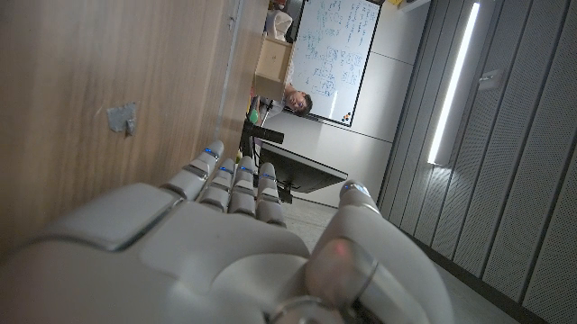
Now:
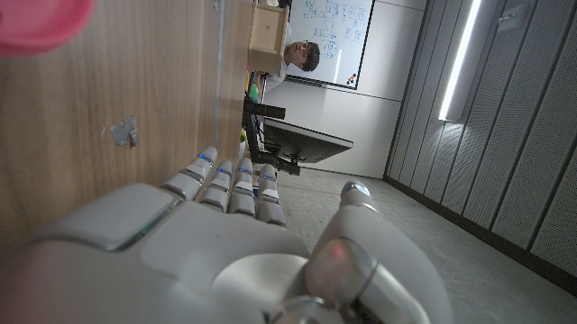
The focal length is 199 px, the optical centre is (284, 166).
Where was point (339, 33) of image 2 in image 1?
[337, 75]
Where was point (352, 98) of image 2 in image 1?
[346, 135]
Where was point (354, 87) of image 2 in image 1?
[349, 125]
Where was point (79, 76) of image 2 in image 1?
[84, 45]
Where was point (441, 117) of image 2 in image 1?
[430, 160]
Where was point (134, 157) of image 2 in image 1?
[127, 148]
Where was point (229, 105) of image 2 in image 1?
[229, 125]
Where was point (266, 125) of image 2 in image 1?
[263, 149]
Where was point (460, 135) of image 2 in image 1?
[448, 179]
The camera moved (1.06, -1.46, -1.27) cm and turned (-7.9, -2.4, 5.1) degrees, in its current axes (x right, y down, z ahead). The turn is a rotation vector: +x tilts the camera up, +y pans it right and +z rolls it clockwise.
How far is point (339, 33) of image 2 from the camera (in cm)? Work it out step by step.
Same point in image 1: (337, 75)
Lens distortion: small, but non-square pixels can throw off triangulation
Depth: about 191.6 cm
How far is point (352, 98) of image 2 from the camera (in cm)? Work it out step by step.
Same point in image 1: (346, 135)
Lens distortion: small
With the camera's turn undone = (346, 135) rotated by (7.9, 2.4, -5.1) degrees = (353, 99)
Parallax in x = 353 - 352 = 1 px, too small to triangulate
Depth: about 227.6 cm
